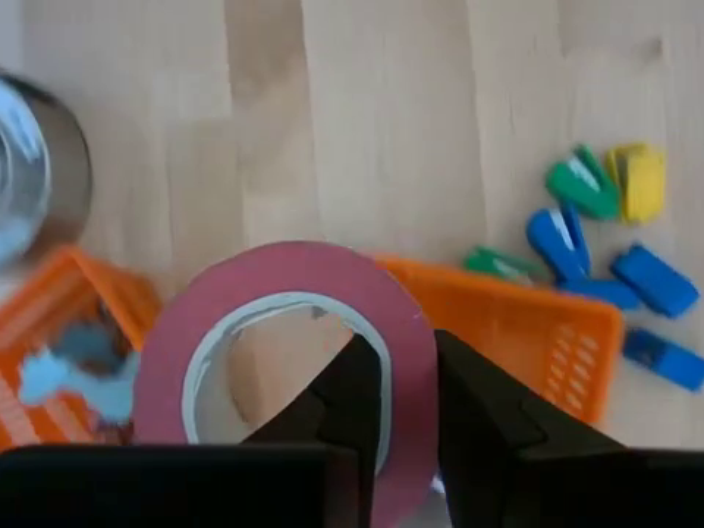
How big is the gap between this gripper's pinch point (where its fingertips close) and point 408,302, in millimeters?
19

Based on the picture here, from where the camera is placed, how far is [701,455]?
35 millimetres

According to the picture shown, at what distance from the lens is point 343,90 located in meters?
0.271

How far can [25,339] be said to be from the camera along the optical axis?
0.278 m

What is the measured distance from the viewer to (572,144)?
0.249 metres

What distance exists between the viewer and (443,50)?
10.26 inches

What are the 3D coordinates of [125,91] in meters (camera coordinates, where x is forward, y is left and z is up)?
(0.296, 0.141, 0.107)

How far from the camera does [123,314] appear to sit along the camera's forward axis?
240mm

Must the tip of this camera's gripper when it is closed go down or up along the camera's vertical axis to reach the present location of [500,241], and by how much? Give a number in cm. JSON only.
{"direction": "up", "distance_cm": 3.3}

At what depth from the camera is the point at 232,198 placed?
0.284m

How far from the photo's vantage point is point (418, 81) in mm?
263

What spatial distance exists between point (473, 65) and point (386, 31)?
0.052 metres

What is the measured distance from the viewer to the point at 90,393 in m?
0.255

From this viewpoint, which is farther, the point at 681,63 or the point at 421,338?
the point at 681,63

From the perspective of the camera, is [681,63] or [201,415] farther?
[681,63]

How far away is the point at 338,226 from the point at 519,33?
14.3cm

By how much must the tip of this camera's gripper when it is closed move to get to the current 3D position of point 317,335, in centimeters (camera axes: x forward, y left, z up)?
(16.7, 3.1, -2.1)

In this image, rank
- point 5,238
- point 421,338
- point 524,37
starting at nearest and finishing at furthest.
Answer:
point 421,338, point 524,37, point 5,238

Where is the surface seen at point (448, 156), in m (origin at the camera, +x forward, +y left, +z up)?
(0.261, -0.053, 0.059)

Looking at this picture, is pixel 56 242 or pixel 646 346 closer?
pixel 646 346

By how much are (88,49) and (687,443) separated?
1.363 feet

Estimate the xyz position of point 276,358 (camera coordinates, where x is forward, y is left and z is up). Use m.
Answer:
(0.281, 0.045, -0.056)

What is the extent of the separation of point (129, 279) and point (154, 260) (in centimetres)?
2.1

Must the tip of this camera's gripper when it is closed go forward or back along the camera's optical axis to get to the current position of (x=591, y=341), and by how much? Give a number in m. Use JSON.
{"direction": "forward", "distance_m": 0.102}

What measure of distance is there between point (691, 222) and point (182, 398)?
10.16 inches

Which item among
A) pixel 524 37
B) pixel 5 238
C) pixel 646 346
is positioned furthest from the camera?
pixel 5 238

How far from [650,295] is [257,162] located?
0.221 meters
